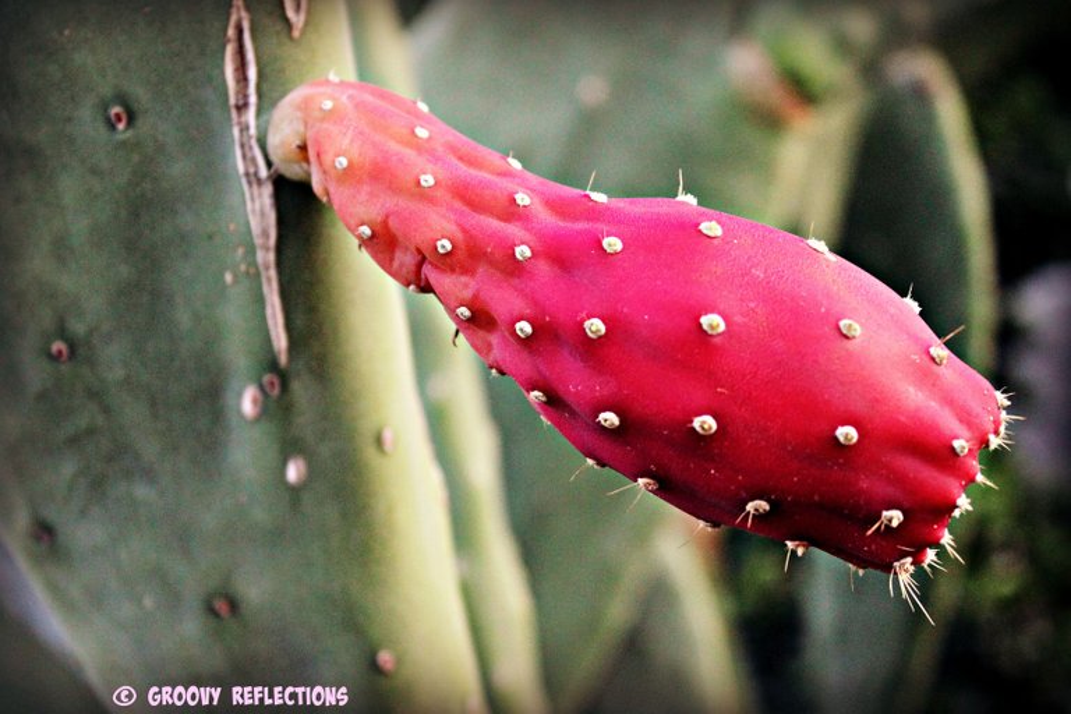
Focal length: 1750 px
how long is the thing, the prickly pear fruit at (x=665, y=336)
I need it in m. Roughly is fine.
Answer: about 0.08 m
